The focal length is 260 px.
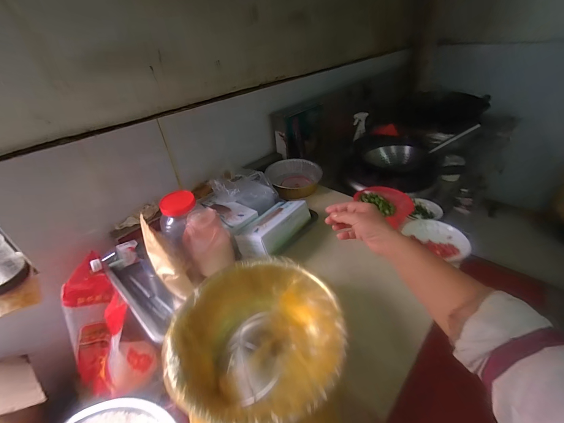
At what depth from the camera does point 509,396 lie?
249 millimetres

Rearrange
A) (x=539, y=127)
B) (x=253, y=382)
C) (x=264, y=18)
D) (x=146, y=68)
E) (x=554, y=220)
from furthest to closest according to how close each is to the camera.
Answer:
1. (x=554, y=220)
2. (x=539, y=127)
3. (x=264, y=18)
4. (x=146, y=68)
5. (x=253, y=382)

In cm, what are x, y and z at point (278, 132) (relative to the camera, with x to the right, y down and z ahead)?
(-1.4, -33.4, 111.2)

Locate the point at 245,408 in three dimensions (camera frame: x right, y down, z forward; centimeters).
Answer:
(-6.2, 33.5, 44.5)

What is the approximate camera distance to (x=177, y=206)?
745 mm

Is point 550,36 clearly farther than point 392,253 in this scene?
Yes

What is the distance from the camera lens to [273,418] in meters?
0.391

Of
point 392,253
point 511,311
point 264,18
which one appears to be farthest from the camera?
point 264,18

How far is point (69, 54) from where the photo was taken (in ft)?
2.068

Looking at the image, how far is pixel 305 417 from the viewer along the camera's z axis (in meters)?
0.387

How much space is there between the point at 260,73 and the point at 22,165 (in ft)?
2.565

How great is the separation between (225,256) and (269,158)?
52.3 cm

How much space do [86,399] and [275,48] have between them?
52.63 inches

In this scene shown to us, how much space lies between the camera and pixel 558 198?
1.535 metres

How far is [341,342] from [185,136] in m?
0.757

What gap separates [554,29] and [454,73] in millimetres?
427

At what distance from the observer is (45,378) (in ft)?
2.772

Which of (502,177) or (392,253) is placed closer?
(392,253)

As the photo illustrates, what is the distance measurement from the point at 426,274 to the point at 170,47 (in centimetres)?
86.3

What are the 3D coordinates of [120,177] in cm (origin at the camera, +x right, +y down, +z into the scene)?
(-51.4, -10.7, 83.0)

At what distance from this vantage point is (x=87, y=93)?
2.237 ft

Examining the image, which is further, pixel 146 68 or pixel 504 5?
pixel 504 5

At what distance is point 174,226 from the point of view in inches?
29.60
